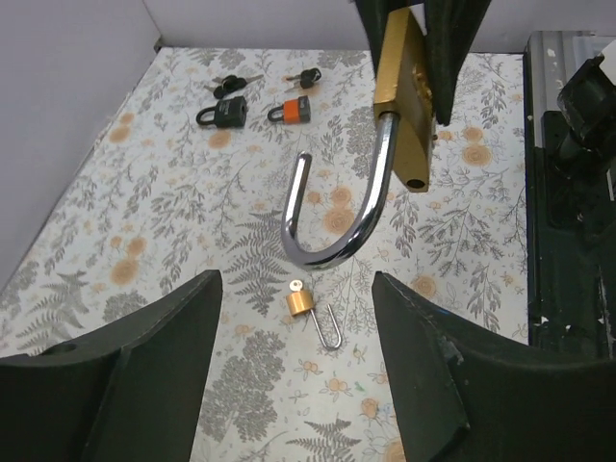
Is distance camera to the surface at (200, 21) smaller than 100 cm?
yes

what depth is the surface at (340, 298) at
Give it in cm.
46.4 cm

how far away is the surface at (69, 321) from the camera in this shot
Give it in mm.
509 mm

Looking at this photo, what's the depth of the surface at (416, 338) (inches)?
3.8 in

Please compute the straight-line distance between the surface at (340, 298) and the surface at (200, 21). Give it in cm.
65.8 cm

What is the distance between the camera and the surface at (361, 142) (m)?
0.584 m

